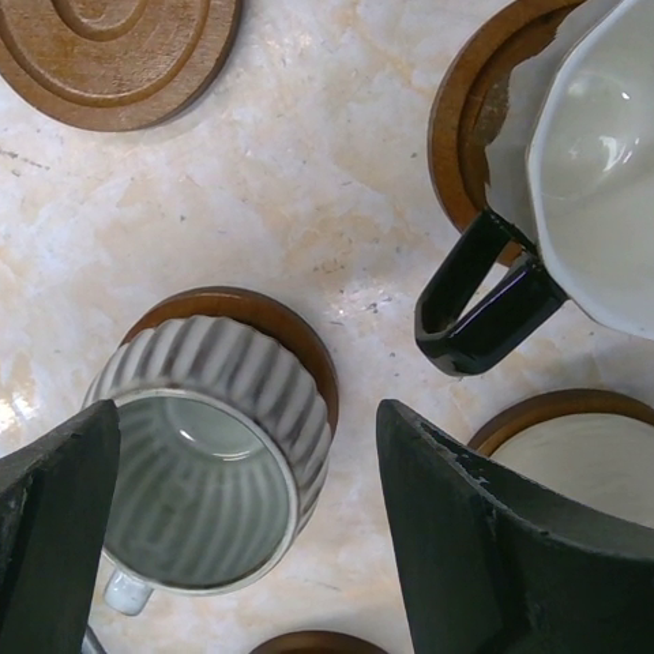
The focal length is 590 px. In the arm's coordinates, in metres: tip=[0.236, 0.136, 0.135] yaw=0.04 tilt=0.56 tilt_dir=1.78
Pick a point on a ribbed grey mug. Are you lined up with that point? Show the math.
Ribbed grey mug: at (213, 391)
Spot straight below the gripper: (281, 290)
Offset right in the image ≈ -0.017 m
Offset up in the image ≈ -0.013 m
Image right, in the arm's axes = (cos(yaw), sin(yaw)) = (cos(0.04), sin(0.04)) = (0.999, 0.040)
Image up, in the arm's axes = (-sin(yaw), cos(yaw)) = (-0.040, 0.999)
Move = offset right × image right + offset up × image up = -0.017 × (0.999, 0.040) + (-0.013) × (-0.040, 0.999) = (-0.016, -0.014) m
Target = tip + move = (0.236, 0.136) + (-0.016, -0.014) = (0.220, 0.122) m
Distance to move = √((-0.016)² + (-0.014)²) = 0.021 m
Lined up (within 0.02 m)? 0.021 ≥ 0.02, so no
